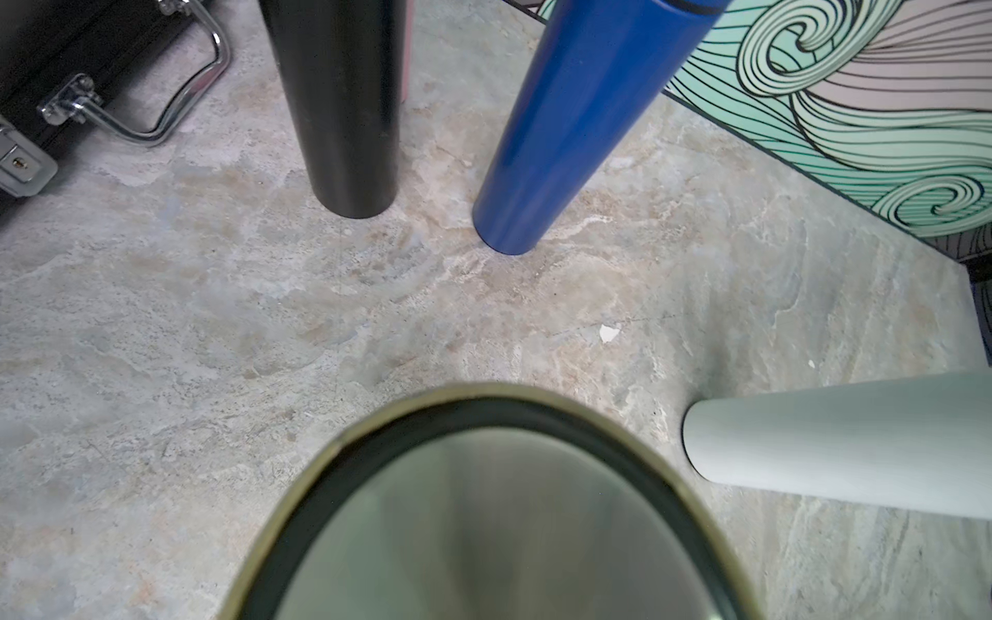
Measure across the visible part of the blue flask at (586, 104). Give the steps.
Actual size ≈ 5.9 cm
Opposite edges: (532, 60), (624, 135)
Apparent size = √((624 - 532)² + (135 - 60)²) = 119 px
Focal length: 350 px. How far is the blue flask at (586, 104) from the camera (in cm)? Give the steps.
Depth = focal length × actual size / apparent size = 350 × 5.9 / 119 = 17.4 cm
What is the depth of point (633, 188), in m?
0.371
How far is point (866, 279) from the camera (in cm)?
44.3
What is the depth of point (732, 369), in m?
0.340
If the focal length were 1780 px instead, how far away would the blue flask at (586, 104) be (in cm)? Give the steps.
Depth = focal length × actual size / apparent size = 1780 × 5.9 / 119 = 88.3 cm
